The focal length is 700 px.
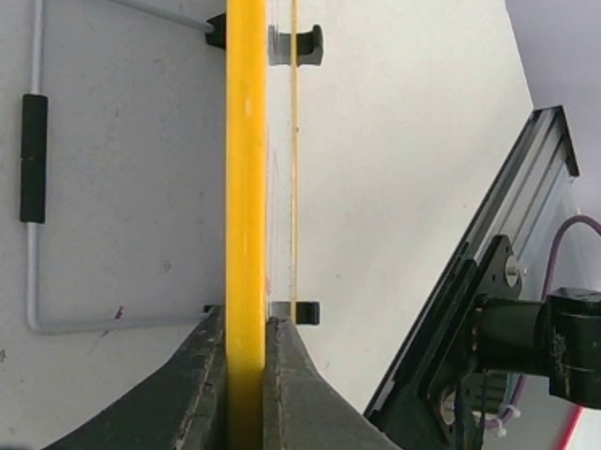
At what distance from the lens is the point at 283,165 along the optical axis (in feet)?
1.367

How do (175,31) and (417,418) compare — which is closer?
(175,31)

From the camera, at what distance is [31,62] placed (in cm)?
28.9

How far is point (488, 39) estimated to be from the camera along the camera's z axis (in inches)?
25.77

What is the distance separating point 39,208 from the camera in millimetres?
288

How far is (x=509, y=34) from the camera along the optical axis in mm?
698

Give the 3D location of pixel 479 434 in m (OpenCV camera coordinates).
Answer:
(0.156, 0.184, 0.611)

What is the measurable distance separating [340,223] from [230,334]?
355 millimetres

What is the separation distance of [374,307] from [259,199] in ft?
1.291

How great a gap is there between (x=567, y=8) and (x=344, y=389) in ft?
1.525

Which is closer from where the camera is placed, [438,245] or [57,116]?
[57,116]

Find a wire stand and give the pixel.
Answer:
(34, 158)

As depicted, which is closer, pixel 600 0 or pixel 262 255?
pixel 262 255

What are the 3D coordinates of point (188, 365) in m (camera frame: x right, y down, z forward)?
(-0.018, 0.022, 0.108)

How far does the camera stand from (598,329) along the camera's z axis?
1.642ft

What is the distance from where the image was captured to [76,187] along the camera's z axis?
305 mm

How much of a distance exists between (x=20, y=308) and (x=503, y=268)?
1.555 feet

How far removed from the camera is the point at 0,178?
278 mm
